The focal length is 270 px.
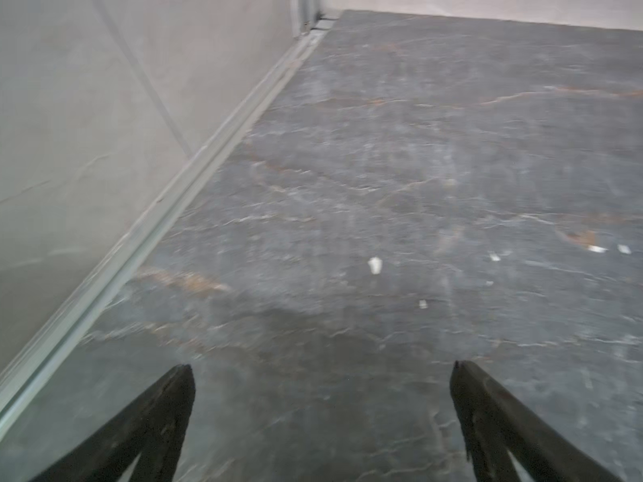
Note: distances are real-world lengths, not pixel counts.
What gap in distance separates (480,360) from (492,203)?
9.9 centimetres

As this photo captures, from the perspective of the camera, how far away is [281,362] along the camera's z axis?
0.146 m

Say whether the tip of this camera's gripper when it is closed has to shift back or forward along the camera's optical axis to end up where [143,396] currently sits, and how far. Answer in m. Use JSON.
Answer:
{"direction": "back", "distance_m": 0.019}

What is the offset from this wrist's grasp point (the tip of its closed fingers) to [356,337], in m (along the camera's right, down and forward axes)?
(0.019, 0.002, 0.051)

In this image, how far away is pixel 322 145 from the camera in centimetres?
22.8

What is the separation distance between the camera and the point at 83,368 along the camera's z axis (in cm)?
15.5

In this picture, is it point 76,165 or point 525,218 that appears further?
point 76,165

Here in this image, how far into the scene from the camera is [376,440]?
12.5cm

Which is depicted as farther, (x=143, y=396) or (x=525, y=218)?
(x=525, y=218)

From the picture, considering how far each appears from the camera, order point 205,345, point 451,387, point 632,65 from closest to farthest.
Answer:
point 451,387 < point 205,345 < point 632,65

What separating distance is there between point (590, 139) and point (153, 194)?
384 mm

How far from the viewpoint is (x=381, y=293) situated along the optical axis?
0.522 ft

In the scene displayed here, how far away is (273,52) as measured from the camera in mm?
370

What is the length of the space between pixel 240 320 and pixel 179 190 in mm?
188

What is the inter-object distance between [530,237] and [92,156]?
0.326 meters

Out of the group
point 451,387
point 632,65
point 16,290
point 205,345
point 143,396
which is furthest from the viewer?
point 632,65

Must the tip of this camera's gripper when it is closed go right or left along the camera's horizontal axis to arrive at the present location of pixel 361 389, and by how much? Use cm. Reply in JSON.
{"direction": "right", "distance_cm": 2.0}

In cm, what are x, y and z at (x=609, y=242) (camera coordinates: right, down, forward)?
(17.2, 0.1, 16.0)

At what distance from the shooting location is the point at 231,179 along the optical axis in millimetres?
219

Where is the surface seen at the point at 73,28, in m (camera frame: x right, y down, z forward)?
(-0.175, -0.140, 0.184)

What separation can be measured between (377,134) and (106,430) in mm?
228

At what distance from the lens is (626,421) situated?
0.120 metres

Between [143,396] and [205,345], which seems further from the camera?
[205,345]

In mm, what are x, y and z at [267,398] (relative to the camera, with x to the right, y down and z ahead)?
(-27, 74, 138)

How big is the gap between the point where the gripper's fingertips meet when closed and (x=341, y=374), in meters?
0.047

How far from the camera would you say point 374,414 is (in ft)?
0.428

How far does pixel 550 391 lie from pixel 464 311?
46 mm
